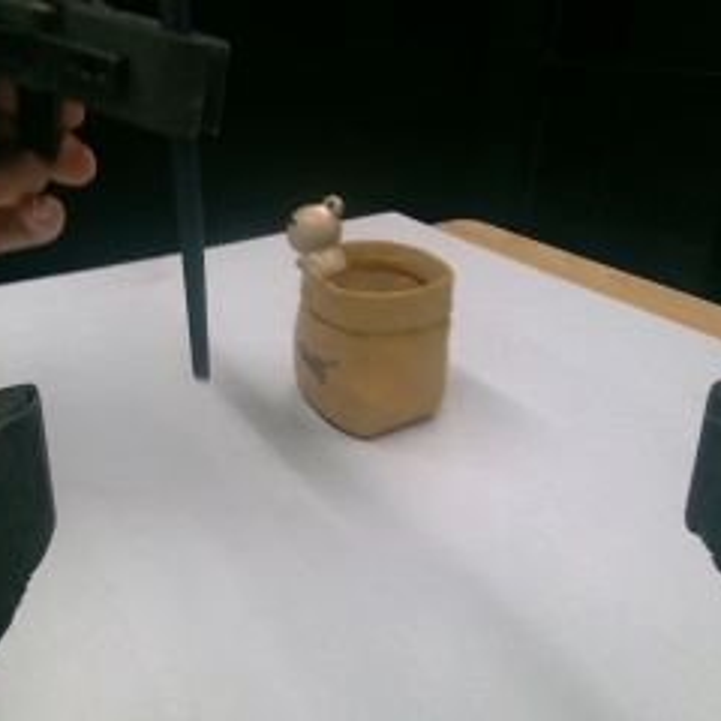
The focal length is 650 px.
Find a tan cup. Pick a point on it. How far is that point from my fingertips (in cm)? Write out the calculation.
Where the fingertips would meet: at (359, 410), depth ~ 11.2 cm
Tan cup: at (374, 316), depth ~ 28.9 cm
Forward = object depth - fingertip depth = 28.9 - 11.2 = 17.7 cm
Right of the fingertips ~ 2.1 cm
Down from the fingertips ~ -2.8 cm
Total distance = sqrt(forward**2 + right**2 + down**2) = sqrt(17.7**2 + 2.1**2 + (-2.8)**2) = 18.0 cm
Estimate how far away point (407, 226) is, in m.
0.630
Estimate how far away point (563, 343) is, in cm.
40.7
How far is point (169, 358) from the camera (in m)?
0.398
